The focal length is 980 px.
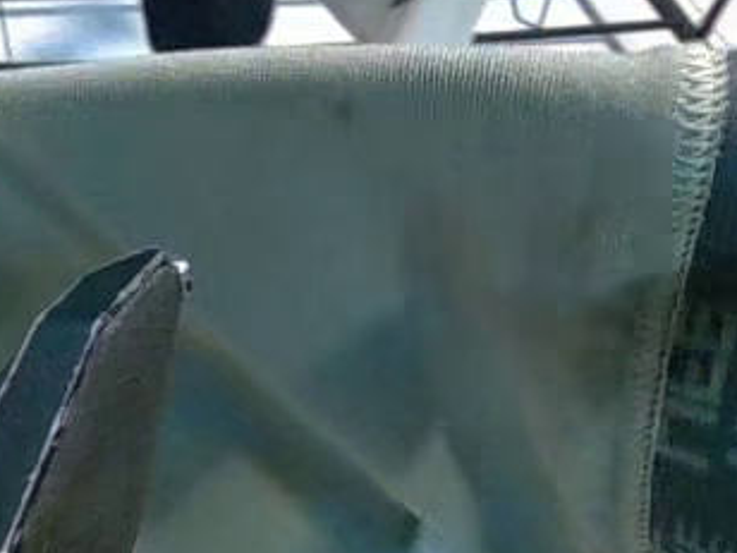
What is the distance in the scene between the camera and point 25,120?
0.14m

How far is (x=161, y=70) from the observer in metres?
0.13

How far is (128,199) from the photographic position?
0.14 m

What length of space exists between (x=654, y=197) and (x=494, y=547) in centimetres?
7.1

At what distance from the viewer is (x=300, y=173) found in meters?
0.13

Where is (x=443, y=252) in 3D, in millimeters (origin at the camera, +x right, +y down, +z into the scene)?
(10, -3, 129)

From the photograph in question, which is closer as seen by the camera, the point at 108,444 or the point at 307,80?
the point at 108,444

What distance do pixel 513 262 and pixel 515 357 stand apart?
15 mm

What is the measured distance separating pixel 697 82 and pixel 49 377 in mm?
75

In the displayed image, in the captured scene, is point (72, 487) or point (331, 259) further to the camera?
point (331, 259)

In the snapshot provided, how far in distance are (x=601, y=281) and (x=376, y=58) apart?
40 millimetres

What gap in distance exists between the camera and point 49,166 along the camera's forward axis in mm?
144

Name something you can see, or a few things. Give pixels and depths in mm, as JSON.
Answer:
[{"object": "lettered waistband", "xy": [723, 398], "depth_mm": 117}]

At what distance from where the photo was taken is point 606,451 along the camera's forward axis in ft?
0.43

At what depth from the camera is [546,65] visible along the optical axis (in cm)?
11.4

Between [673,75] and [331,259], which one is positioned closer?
[673,75]

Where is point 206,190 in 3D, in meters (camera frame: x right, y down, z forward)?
(-0.023, -0.013, 0.138)

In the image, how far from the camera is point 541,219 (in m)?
0.12
